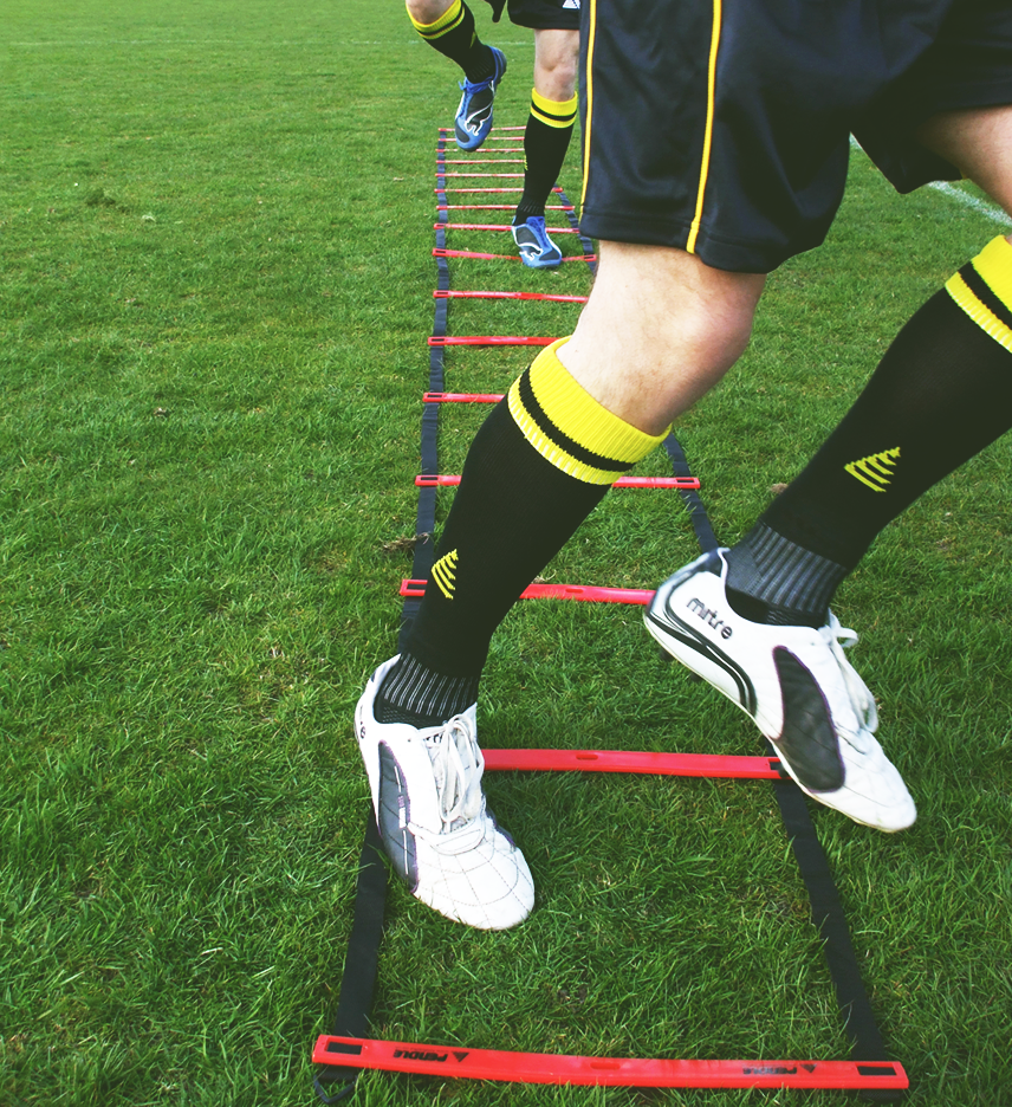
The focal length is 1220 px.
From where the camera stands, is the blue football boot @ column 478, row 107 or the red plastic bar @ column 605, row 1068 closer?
the red plastic bar

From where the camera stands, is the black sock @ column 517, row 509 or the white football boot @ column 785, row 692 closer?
the black sock

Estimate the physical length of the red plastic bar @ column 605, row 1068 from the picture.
roughly 47.1cm

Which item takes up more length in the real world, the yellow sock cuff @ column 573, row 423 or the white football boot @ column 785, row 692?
the white football boot

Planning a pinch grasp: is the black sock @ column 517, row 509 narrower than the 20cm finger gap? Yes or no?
yes

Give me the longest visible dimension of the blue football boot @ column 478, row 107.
roughly 27.5cm

